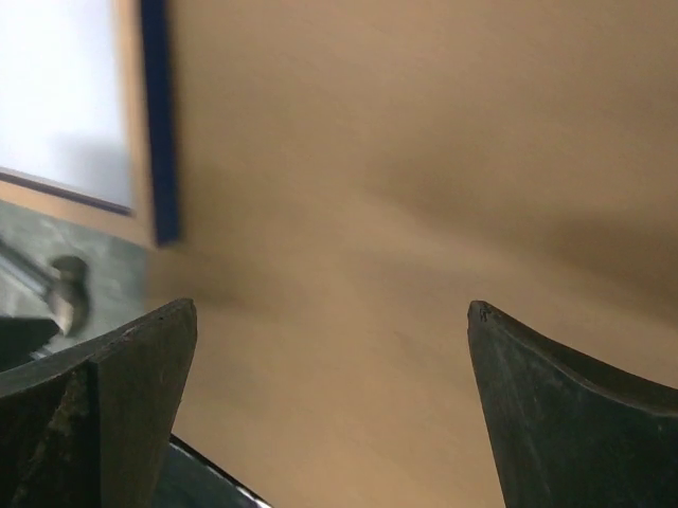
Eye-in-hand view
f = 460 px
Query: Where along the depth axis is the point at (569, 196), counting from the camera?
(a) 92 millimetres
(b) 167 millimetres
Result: b
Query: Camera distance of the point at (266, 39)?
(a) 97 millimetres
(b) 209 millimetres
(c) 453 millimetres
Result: b
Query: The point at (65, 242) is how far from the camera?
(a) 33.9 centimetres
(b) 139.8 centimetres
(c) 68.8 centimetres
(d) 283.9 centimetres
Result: a
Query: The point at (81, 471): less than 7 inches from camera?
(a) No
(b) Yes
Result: b
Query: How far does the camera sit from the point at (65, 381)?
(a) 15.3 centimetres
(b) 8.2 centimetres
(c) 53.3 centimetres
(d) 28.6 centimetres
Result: b
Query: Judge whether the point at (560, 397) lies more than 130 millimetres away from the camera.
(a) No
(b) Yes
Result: a
